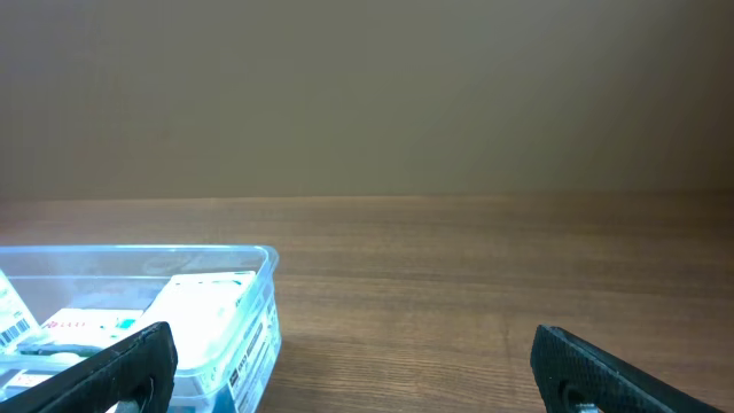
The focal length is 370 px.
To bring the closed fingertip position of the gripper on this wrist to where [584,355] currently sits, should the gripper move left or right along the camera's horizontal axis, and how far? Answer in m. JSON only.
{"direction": "right", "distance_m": 0.045}

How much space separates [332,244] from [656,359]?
0.35m

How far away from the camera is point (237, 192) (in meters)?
0.67

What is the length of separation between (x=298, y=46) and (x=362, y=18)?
0.333 feet

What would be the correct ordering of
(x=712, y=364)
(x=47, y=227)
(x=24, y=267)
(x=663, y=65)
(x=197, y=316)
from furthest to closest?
(x=47, y=227) > (x=663, y=65) > (x=24, y=267) > (x=712, y=364) > (x=197, y=316)

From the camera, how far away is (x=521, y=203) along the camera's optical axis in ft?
1.86

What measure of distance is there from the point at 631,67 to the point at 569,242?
0.840ft

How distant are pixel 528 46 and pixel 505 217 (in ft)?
0.77

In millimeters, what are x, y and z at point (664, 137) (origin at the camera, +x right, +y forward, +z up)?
(432, 528, 98)

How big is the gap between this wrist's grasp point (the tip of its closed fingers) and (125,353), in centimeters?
5.2

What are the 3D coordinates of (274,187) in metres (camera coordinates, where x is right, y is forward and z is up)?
(-0.157, 0.657, 0.031)

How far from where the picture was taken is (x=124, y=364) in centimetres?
7.3

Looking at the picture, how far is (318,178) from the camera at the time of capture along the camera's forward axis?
0.64 meters

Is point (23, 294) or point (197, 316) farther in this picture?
point (23, 294)

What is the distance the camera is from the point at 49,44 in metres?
0.59

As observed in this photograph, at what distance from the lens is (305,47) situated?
21.29 inches

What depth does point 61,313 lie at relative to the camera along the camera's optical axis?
355mm

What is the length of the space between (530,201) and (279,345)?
0.43 m

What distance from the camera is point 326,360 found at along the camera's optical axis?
12.76 inches

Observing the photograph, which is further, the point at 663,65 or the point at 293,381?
the point at 663,65

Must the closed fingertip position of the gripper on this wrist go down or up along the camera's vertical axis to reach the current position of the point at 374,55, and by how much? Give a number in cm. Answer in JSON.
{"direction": "up", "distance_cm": 24.9}

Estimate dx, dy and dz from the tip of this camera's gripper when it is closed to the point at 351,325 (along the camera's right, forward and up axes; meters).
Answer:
(-0.012, 0.266, -0.082)

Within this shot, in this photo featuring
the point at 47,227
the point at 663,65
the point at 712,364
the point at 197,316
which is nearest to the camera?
the point at 197,316

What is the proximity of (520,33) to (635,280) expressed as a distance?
33.5 centimetres

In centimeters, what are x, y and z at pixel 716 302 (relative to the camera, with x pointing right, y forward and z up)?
(33.6, 35.2, -9.3)

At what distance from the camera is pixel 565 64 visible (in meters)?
0.50
